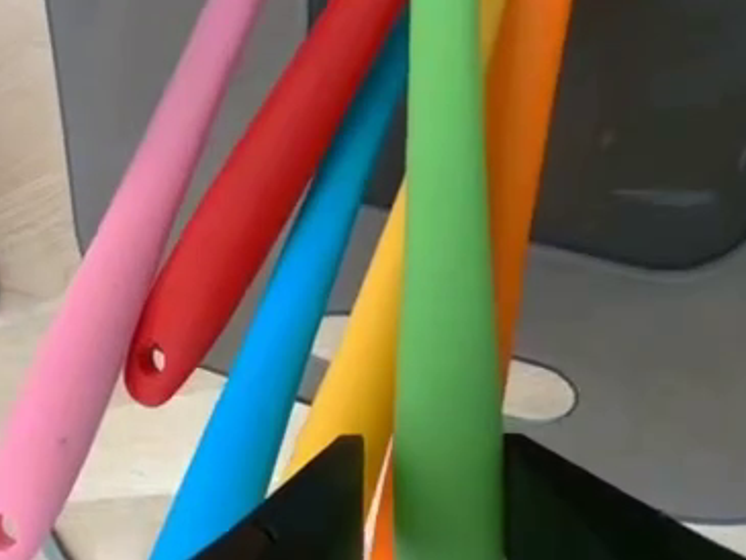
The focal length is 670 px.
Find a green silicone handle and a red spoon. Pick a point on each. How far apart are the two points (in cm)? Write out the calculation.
Green silicone handle: pixel (448, 381), depth ≈ 9.8 cm
Red spoon: pixel (244, 211), depth ≈ 12.4 cm
Offset in the image plane ≈ 4.6 cm
Depth offset = 12.4 - 9.8 = 2.6 cm
Distance = √(offset in the image plane² + depth offset²) = √(4.6² + 2.6²) = 5.3 cm
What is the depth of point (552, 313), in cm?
18.6
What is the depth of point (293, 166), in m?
0.13
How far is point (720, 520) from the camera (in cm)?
19.6
